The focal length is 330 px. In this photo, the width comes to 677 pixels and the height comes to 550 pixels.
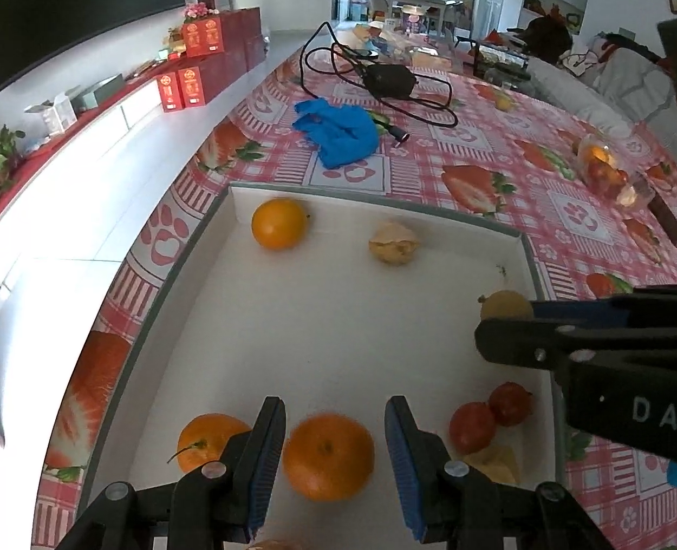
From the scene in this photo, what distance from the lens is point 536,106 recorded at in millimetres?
522

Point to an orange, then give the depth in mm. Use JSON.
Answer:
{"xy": [327, 457], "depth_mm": 108}

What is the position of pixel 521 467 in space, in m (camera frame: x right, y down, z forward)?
(0.097, 0.096, 0.133)

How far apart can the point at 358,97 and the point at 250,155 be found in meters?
0.219

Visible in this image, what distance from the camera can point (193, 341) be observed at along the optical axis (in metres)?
0.175

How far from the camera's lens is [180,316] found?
177 millimetres

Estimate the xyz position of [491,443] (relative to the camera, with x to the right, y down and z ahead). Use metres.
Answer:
(0.079, 0.083, 0.140)

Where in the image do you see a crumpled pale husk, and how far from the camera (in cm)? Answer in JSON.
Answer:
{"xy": [393, 244], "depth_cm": 20.2}

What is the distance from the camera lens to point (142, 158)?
4.568 feet

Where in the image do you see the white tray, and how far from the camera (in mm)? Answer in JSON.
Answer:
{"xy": [332, 332], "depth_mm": 183}

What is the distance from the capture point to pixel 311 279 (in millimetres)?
207

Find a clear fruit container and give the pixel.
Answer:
[604, 169]

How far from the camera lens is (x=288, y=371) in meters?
0.166

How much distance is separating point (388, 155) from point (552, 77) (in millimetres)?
2170

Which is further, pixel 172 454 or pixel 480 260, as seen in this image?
pixel 480 260

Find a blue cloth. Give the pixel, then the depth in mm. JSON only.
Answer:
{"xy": [336, 130], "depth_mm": 329}

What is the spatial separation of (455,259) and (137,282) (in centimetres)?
21.2

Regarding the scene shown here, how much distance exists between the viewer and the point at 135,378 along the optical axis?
13.5 cm

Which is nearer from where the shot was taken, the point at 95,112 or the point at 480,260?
the point at 480,260

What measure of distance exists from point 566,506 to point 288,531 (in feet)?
0.386

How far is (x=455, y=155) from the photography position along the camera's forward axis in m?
0.331

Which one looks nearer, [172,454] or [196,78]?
[172,454]
